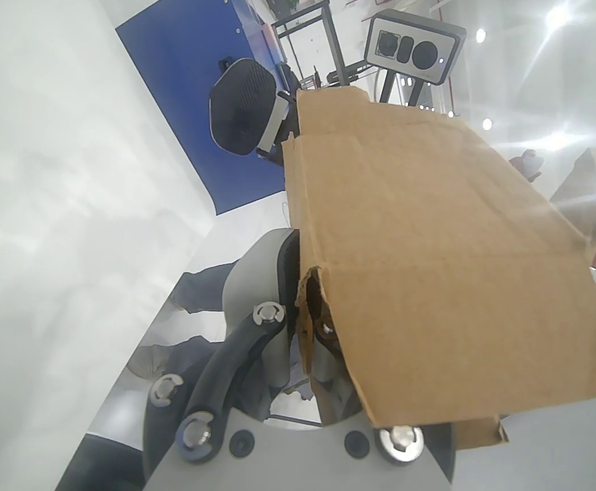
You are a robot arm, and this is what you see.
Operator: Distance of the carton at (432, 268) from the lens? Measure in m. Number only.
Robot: 0.073
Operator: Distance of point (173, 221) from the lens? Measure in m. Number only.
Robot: 0.428
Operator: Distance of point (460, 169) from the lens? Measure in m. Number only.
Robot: 0.101
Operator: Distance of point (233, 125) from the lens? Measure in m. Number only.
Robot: 0.185
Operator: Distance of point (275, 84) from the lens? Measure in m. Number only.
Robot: 0.185
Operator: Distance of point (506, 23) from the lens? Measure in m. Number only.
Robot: 4.586
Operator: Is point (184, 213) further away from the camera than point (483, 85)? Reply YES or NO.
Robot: NO
